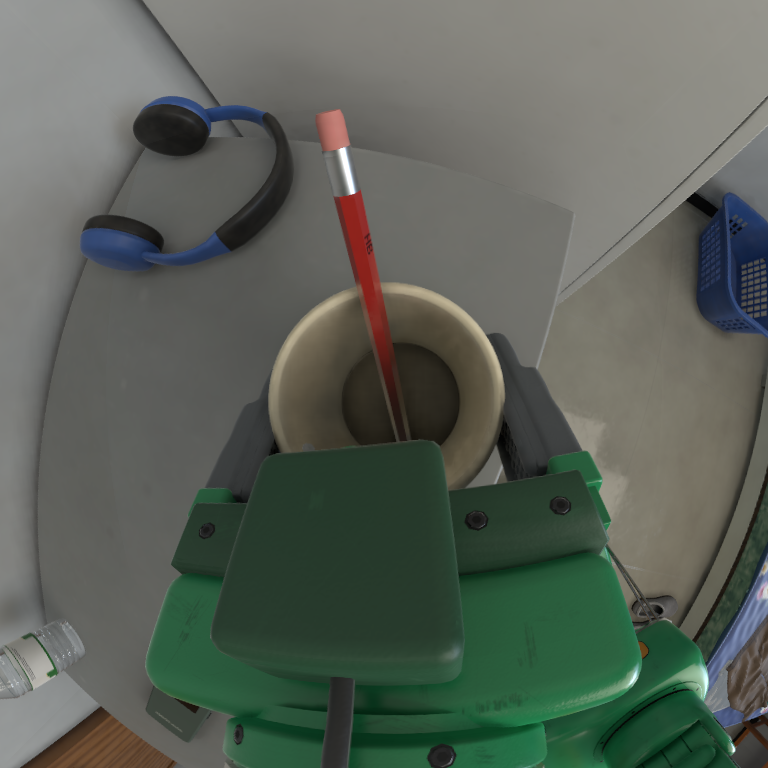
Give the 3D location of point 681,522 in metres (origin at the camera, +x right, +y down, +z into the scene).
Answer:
(1.220, 0.568, 1.008)

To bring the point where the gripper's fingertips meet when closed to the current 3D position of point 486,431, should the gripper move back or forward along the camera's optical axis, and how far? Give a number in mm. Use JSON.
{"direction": "back", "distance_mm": 45}

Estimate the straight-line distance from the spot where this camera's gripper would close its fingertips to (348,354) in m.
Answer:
0.03

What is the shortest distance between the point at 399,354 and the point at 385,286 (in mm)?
90

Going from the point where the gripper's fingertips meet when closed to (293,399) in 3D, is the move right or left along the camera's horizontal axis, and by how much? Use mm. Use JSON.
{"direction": "left", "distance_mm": 37}

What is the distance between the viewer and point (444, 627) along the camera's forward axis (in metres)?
0.03

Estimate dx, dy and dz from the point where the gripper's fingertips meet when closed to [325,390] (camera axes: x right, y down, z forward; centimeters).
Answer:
(-3.2, 0.8, 1.4)

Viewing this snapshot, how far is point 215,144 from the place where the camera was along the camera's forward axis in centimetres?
26.2

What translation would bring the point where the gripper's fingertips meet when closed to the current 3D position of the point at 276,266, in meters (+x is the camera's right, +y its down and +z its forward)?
(-0.082, -0.082, 0.085)

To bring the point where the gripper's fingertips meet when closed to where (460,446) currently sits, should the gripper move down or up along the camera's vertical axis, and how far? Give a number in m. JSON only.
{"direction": "down", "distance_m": 0.031}

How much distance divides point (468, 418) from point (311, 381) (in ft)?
0.24

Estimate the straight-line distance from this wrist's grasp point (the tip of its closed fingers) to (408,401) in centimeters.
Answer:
4.7

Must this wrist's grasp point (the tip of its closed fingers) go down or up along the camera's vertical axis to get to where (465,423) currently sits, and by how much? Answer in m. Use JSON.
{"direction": "down", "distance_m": 0.023}

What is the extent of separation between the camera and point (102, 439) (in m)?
0.26

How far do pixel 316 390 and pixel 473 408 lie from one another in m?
0.07

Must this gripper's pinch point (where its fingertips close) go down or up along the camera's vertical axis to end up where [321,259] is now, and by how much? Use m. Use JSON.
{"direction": "up", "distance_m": 0.084}

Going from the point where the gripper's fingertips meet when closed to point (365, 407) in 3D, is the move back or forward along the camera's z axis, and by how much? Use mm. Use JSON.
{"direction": "forward", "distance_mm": 45}

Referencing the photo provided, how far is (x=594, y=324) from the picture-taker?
1.11 metres

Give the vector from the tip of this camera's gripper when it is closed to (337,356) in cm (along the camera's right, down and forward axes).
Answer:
(-2.5, -0.9, 1.0)

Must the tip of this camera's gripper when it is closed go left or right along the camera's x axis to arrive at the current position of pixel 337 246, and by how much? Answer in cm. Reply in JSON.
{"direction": "left", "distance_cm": 3.6}
